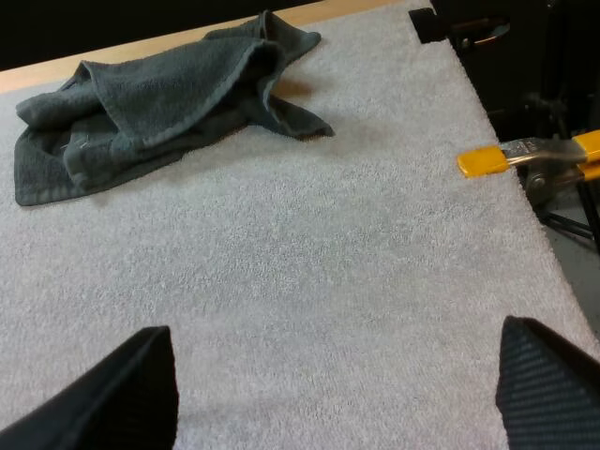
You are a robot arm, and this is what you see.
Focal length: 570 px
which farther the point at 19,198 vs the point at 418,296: the point at 19,198
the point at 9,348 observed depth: 438 mm
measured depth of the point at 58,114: 575 mm
